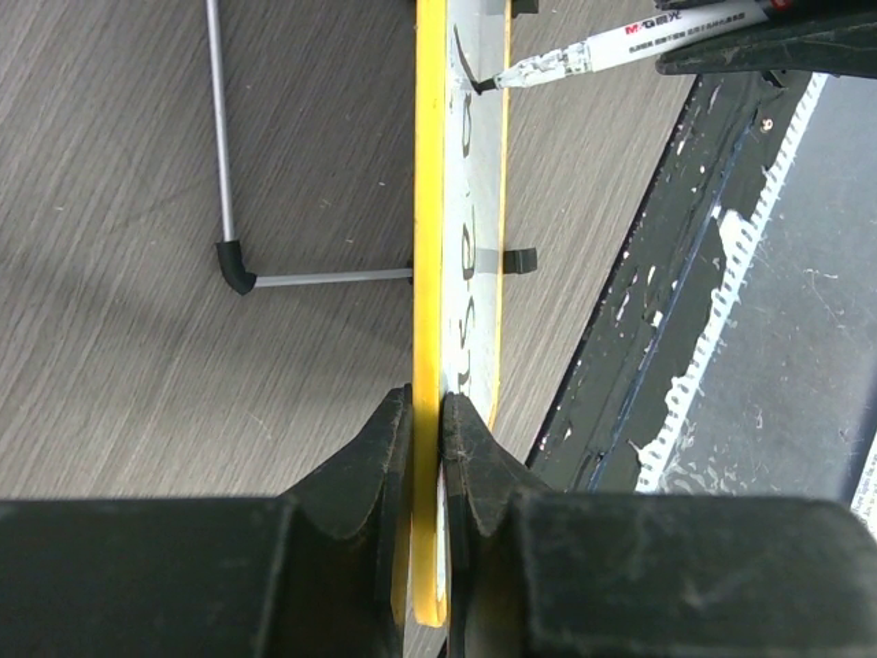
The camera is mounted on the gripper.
[request] To be at the thin grey rod @ (222, 137), must the marker @ (670, 30) go farther from the camera or closer to it?
[reply] farther
[request] As pictured, are the gripper fingers to the right or the left of the thin grey rod @ (222, 137)?
[reply] right
[request] Toward the marker @ (670, 30): must the thin grey rod @ (222, 137) shift left or right in the frame?
[reply] right
